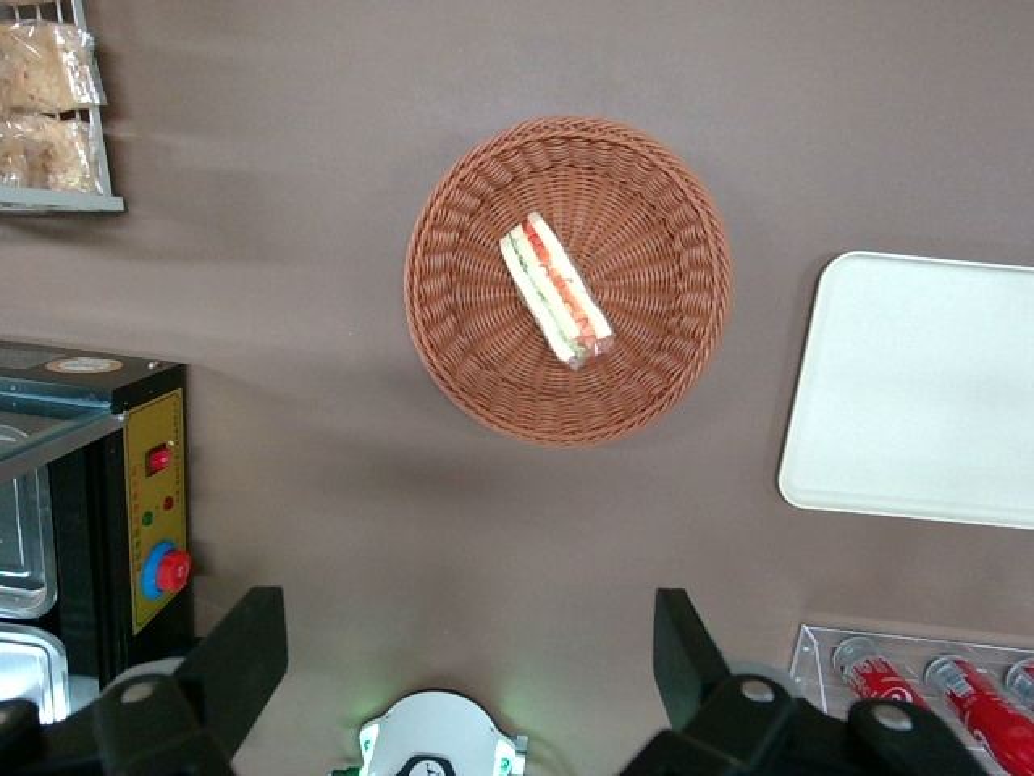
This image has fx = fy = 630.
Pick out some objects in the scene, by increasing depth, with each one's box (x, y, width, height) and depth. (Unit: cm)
- wrapped sandwich: [499, 212, 115, 158]; 54.2 cm
- bagged bread: [0, 21, 103, 92]; 54.4 cm
- bagged bread: [0, 115, 102, 79]; 55.9 cm
- black yellow machine: [0, 341, 192, 380]; 56.4 cm
- brown wicker basket: [404, 116, 328, 330]; 59.0 cm
- red soda can: [926, 655, 108, 121]; 60.6 cm
- white rectangular tray: [779, 252, 255, 277]; 63.0 cm
- red soda can: [832, 637, 97, 71]; 67.5 cm

